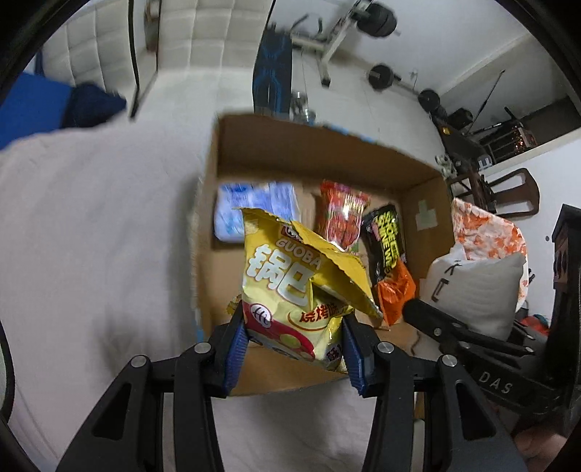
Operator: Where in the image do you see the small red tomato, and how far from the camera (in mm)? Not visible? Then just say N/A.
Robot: N/A
Operator: Find a yellow snack bag. Give the pixel, then the depth in mm. Not visible? Then just say N/A.
Robot: column 291, row 283, 98 mm
